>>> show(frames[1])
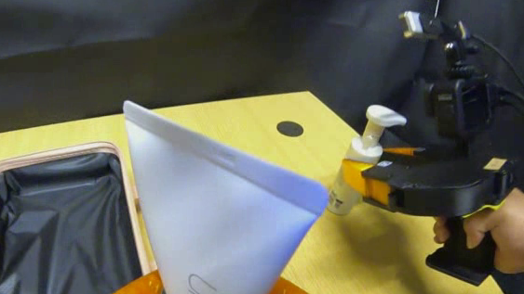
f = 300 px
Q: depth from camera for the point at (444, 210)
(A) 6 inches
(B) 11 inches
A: (A) 6 inches
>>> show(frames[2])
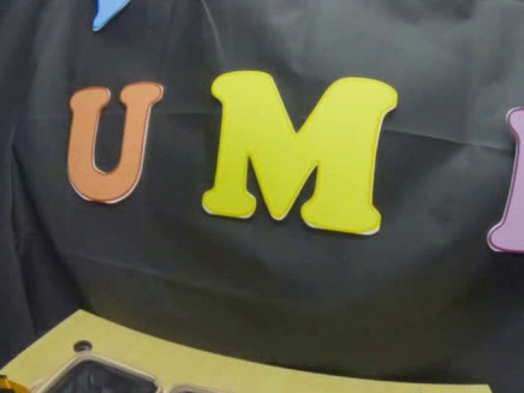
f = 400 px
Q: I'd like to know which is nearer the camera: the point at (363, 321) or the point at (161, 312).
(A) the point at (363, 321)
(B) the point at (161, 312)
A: (A) the point at (363, 321)
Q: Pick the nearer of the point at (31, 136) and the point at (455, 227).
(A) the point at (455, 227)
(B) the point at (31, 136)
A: (A) the point at (455, 227)
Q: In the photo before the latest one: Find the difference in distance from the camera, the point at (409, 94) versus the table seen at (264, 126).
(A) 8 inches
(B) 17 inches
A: (A) 8 inches
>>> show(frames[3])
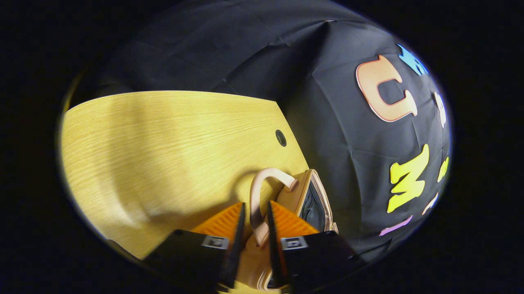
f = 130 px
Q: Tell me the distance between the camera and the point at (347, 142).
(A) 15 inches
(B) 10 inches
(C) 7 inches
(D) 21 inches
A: (A) 15 inches
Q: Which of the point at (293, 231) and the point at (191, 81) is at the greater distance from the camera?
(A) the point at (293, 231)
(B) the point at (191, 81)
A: (B) the point at (191, 81)
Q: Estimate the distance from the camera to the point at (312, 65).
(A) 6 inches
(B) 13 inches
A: (B) 13 inches
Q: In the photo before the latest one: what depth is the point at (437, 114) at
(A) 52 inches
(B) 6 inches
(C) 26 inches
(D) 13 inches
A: (C) 26 inches
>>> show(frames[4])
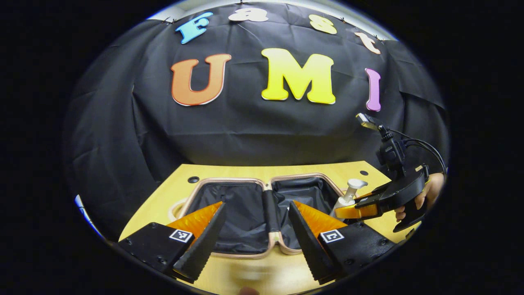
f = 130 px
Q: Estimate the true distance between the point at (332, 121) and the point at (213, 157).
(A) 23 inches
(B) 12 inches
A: (A) 23 inches
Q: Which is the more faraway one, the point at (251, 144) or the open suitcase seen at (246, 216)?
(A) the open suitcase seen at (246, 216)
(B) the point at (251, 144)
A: (B) the point at (251, 144)
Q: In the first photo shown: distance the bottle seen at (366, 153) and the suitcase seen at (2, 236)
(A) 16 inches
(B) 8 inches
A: (A) 16 inches
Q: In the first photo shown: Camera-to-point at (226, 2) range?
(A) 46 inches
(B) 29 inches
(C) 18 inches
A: (C) 18 inches
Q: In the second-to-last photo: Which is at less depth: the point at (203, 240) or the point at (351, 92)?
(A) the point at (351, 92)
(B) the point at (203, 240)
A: (B) the point at (203, 240)
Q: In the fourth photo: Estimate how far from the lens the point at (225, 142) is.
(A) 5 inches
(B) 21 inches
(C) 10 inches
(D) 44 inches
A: (B) 21 inches
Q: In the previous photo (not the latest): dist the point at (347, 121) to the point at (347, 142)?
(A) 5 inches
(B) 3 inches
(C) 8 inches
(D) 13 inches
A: (B) 3 inches
